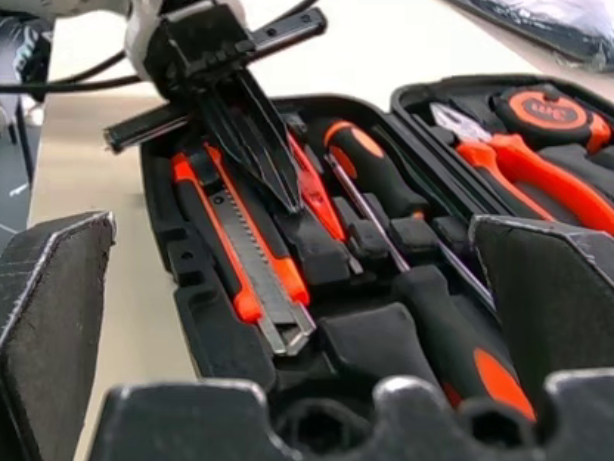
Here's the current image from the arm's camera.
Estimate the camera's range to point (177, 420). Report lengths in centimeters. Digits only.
4.7
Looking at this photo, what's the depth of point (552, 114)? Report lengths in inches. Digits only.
14.5
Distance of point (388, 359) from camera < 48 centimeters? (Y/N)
Y
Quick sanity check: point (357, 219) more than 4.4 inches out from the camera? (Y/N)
Y
